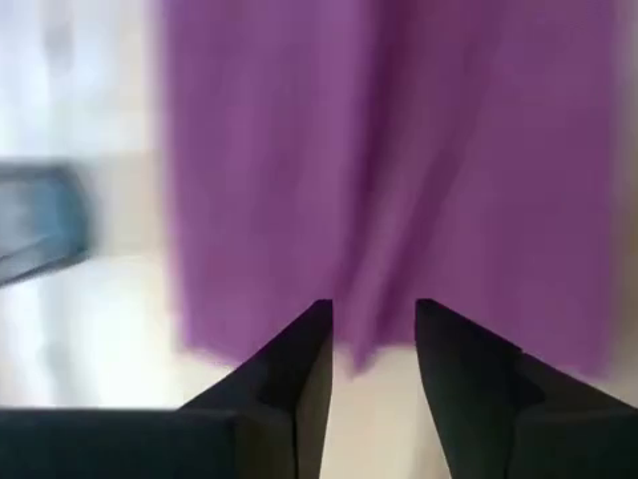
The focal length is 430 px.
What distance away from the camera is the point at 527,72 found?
0.371 ft

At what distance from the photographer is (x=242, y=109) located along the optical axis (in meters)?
0.171

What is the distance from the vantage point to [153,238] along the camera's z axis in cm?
22.0

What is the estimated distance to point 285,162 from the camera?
0.538 feet

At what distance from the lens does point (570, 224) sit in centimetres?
11.4

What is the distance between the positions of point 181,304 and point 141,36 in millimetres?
126

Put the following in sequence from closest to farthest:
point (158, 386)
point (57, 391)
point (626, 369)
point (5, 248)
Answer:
1. point (626, 369)
2. point (5, 248)
3. point (158, 386)
4. point (57, 391)

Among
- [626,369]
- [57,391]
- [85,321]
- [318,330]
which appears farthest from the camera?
[57,391]

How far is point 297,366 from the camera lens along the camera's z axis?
0.225ft

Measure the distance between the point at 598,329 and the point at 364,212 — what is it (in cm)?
7.8

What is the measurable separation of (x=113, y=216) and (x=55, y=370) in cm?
15.7

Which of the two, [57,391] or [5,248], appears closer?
[5,248]

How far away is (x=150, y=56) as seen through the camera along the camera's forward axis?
0.642 feet

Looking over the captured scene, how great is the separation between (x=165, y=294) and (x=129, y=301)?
34 millimetres

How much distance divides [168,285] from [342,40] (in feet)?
0.476

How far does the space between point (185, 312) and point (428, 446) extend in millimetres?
130

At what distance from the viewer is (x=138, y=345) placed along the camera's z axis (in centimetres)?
24.6

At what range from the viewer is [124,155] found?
0.221 meters

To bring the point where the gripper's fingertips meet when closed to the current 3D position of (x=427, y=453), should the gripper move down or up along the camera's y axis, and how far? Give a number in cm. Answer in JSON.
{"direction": "down", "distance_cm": 5.7}

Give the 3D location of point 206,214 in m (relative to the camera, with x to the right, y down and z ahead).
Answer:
(-0.050, -0.011, 0.194)

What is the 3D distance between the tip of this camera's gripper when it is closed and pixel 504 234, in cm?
4.8

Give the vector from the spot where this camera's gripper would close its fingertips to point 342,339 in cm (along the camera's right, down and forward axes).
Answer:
(-0.5, 1.8, 5.6)

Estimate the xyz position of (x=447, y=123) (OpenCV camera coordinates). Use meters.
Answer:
(0.038, -0.035, 0.127)

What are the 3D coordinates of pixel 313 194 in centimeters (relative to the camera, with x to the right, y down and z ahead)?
(-0.2, -1.6, 16.0)

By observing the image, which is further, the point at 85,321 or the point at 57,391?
the point at 57,391

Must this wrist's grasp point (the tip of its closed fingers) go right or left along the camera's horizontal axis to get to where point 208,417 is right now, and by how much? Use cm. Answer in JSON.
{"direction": "left", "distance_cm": 2.3}

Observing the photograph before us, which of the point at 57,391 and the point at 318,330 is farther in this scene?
the point at 57,391
